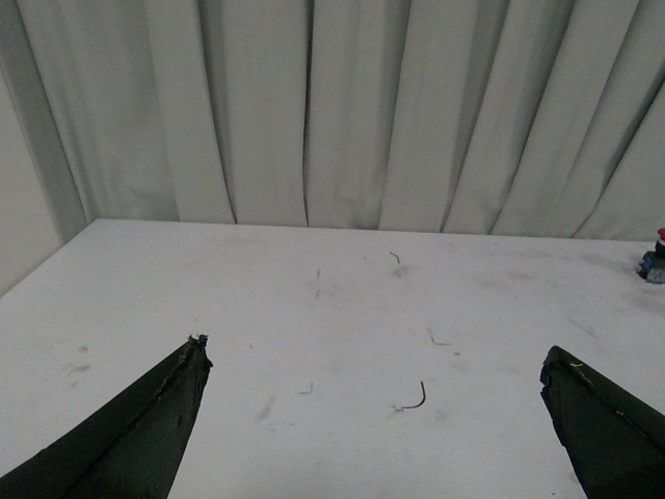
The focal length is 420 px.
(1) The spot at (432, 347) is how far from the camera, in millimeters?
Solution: 477 millimeters or so.
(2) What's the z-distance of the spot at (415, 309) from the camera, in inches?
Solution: Roughly 21.1 inches from the viewpoint.
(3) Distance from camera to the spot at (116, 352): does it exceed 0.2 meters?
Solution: yes
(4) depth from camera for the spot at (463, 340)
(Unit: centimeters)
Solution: It's roughly 49.0 centimeters from the lens.
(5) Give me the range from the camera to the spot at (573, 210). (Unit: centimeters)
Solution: 67.3 centimeters, roughly.
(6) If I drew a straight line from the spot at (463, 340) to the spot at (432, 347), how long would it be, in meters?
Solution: Straight line: 0.042 meters.
